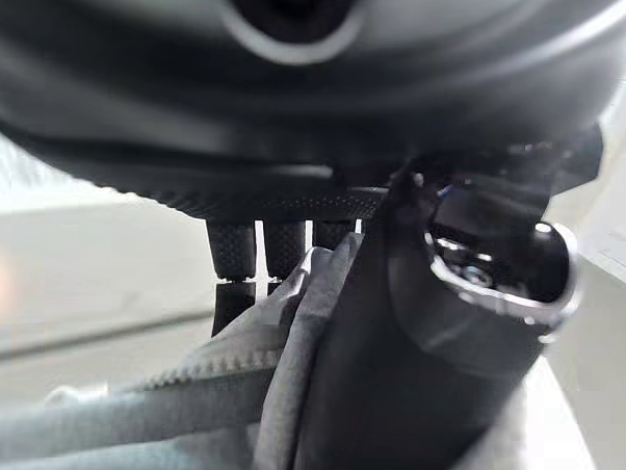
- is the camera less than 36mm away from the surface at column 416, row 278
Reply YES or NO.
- NO
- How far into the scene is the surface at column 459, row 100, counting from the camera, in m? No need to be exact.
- About 0.05m
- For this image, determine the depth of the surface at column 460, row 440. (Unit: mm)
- About 61mm
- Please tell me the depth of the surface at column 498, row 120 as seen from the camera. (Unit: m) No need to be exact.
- About 0.05m
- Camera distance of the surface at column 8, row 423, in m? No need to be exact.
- About 0.08m
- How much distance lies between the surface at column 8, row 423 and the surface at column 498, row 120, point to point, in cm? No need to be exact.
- About 14cm
